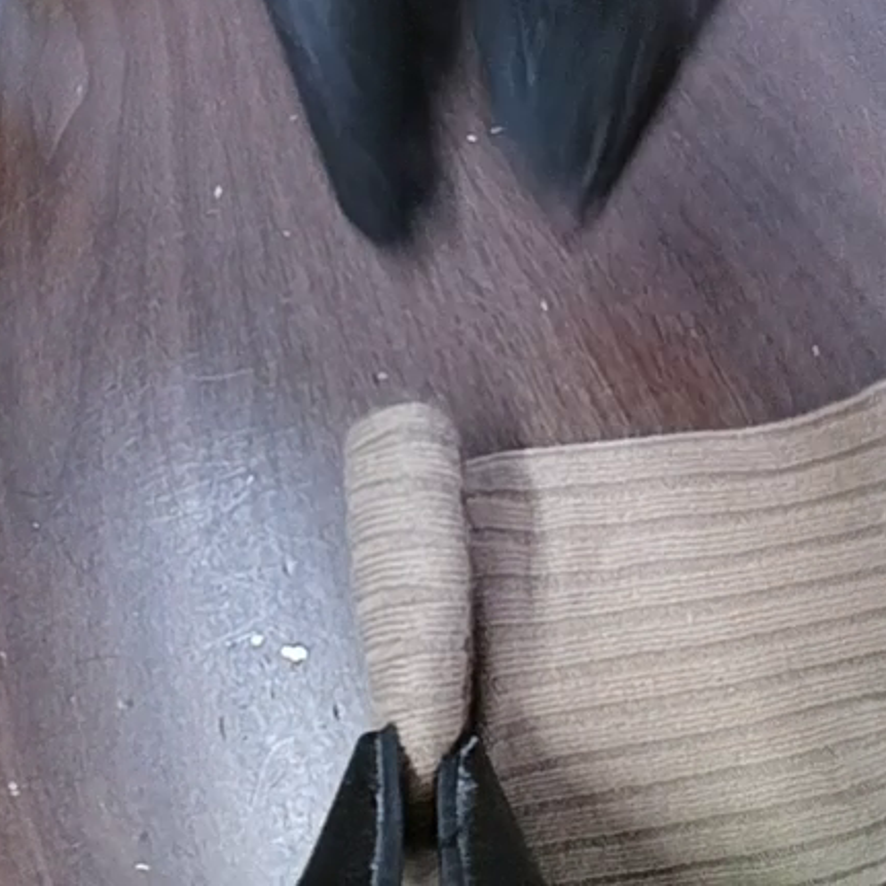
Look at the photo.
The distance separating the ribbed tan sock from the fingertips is 6 cm.
